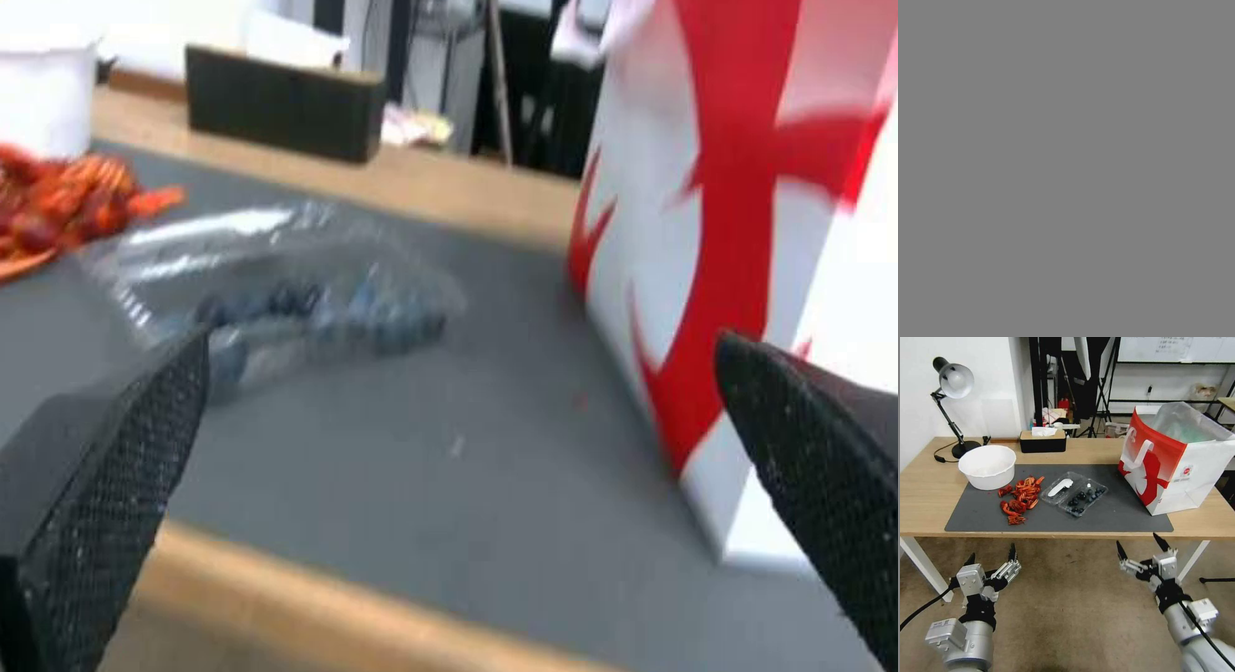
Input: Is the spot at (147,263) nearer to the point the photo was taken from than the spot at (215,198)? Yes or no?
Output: Yes
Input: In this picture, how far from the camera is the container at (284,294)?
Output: Approx. 15.3 inches
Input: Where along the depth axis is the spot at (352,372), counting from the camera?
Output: Approx. 14.3 inches
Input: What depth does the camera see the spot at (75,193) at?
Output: Approx. 16.5 inches
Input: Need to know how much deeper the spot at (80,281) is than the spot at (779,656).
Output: Approx. 5.2 inches
